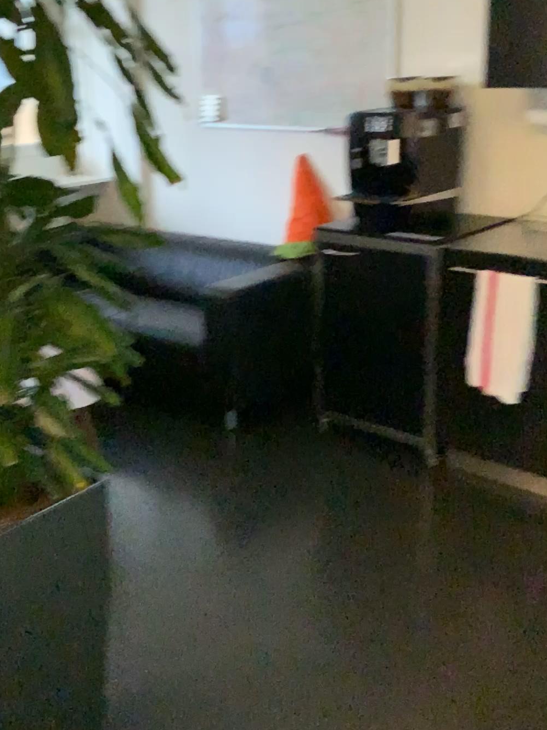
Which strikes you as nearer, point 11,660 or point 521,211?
point 11,660

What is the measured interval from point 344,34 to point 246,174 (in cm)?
89

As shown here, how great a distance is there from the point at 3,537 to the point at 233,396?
218 cm

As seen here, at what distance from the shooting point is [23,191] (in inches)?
62.4

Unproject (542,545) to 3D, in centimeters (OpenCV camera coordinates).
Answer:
(88, 59, 293)

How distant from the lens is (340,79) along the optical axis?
3869mm

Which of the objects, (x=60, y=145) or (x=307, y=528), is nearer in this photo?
(x=60, y=145)

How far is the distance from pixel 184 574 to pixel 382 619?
641 mm

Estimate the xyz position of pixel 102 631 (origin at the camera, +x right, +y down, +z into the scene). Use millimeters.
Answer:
(-378, 585, 1958)

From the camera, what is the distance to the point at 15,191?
159 centimetres

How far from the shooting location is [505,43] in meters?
3.01

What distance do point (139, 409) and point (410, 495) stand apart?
138 centimetres

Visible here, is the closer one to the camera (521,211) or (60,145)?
(60,145)

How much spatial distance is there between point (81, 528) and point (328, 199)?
2.62 meters

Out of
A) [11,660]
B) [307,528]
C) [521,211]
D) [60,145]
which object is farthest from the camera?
[521,211]

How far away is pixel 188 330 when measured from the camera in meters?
3.69

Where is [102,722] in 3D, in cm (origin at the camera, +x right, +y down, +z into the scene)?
(-41, 85, 214)

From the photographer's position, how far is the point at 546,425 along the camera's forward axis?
10.0 feet

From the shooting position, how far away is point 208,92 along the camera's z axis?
14.2ft

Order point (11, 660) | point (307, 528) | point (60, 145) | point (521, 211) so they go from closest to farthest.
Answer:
point (60, 145)
point (11, 660)
point (307, 528)
point (521, 211)

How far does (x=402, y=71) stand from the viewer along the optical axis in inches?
145

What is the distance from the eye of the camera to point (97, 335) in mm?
1597

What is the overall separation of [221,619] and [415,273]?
143 centimetres
